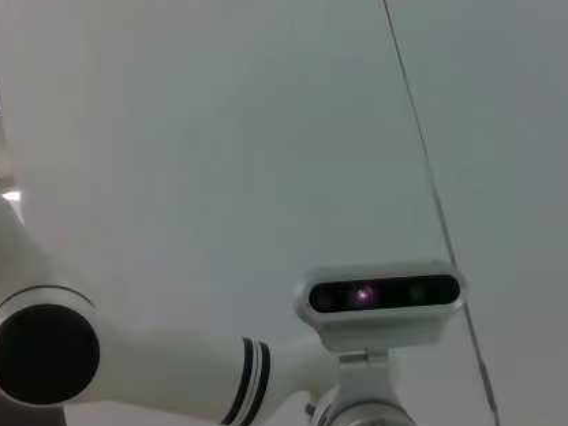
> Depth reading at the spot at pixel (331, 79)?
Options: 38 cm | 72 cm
72 cm
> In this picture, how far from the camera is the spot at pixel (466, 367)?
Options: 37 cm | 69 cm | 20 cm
69 cm
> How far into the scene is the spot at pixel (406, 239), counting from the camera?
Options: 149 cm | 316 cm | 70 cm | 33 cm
70 cm
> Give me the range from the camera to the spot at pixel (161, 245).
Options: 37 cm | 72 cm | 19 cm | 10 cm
72 cm
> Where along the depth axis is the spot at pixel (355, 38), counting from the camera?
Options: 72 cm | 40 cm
72 cm
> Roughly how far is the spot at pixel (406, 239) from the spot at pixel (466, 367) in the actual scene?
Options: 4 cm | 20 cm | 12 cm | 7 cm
12 cm
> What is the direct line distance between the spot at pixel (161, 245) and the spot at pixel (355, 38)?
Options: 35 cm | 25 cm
25 cm
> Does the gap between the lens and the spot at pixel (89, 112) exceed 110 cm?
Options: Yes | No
No
